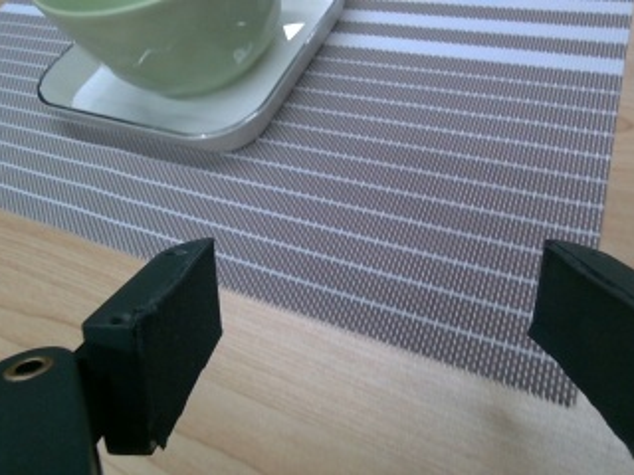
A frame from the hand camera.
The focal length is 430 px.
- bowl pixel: 165,46
